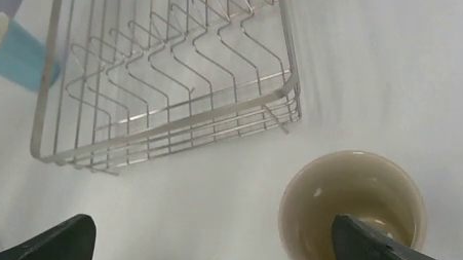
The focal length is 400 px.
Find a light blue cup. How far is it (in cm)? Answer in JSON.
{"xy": [1, 49], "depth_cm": 56.9}
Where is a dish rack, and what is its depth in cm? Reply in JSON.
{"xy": [161, 24], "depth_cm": 59.4}
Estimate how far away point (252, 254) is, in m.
0.419
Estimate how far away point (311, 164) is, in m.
0.282
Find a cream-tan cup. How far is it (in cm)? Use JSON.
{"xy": [361, 184], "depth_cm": 30.0}
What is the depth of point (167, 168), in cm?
50.3
